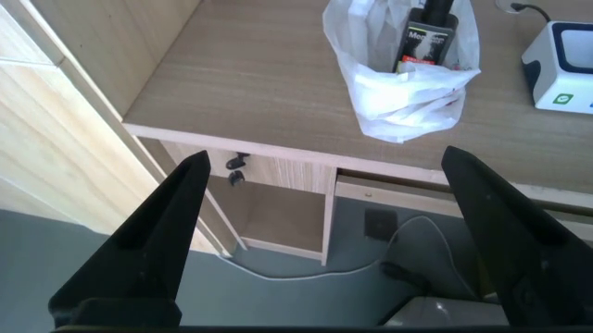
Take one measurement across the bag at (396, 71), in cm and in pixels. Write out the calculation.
Actual size ~ 16.0 cm
Edges: (341, 71), (479, 71)
Apparent size = 479 - 341 = 138 px
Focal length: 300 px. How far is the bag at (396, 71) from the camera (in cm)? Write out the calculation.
Distance = focal length * actual size / apparent size = 300 * 16.0 / 138 = 34.8 cm
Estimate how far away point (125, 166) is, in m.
0.517
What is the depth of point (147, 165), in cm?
52.0
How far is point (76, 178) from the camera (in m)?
0.611
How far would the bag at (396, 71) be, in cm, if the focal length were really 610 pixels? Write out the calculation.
Distance = focal length * actual size / apparent size = 610 * 16.0 / 138 = 70.7 cm
